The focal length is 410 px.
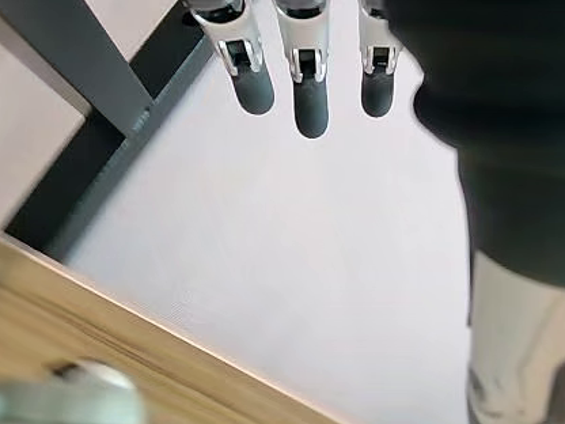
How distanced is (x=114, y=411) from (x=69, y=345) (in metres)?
0.044

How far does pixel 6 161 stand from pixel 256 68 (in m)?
0.120

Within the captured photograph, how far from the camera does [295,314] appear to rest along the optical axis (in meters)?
0.194

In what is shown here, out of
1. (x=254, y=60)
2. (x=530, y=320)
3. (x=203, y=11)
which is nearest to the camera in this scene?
(x=530, y=320)

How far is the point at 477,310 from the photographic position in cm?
7.0

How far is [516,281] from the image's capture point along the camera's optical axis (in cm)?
6.0

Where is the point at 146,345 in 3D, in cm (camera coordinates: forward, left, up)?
(15.0, 4.5, -4.5)

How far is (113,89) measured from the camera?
6.56 inches

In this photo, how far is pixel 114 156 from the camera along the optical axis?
19.1 cm

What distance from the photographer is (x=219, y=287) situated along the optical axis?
0.637ft

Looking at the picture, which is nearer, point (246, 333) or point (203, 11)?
point (203, 11)

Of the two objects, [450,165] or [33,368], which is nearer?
[33,368]

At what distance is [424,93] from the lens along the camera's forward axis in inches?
2.33

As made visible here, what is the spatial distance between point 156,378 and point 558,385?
12.3 cm

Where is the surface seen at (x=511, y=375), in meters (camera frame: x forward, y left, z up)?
(0.069, -0.040, -0.028)

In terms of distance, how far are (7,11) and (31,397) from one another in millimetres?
94

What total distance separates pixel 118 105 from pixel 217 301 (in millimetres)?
93

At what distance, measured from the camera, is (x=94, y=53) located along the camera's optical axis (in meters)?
0.147

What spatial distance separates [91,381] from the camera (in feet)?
0.478

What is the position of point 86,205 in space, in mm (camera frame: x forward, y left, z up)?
(189, 82, 3)

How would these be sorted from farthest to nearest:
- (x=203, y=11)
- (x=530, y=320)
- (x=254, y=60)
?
(x=254, y=60)
(x=203, y=11)
(x=530, y=320)

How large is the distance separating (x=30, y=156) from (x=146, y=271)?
0.069 meters
